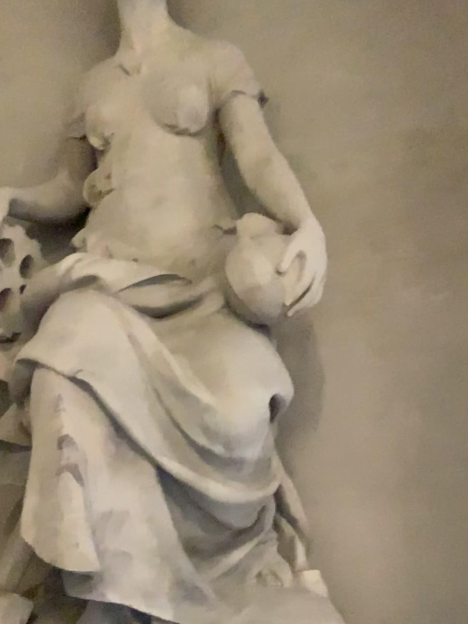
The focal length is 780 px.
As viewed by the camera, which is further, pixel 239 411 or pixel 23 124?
pixel 23 124

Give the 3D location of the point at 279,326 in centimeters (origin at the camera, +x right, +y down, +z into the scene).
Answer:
(22, 7, 370)

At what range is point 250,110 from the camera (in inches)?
128

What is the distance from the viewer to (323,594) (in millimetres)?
3164

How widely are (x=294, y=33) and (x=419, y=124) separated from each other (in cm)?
82

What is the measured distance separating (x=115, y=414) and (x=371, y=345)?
1.58 m

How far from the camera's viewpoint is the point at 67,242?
368cm

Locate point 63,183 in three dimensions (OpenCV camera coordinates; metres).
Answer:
(-0.79, -0.59, 3.71)

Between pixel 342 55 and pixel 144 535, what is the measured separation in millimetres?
2498

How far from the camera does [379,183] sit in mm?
3711

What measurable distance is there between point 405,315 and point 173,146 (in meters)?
1.29

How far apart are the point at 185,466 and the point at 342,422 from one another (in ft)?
4.11

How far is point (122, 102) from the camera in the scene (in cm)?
332

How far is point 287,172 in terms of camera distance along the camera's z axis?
3.06m

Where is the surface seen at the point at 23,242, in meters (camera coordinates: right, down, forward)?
(-0.86, -0.28, 3.24)

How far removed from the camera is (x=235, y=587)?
2.95m

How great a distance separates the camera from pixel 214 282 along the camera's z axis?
115 inches

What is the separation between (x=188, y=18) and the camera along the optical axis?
160 inches

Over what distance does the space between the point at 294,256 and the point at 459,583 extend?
1.68 m
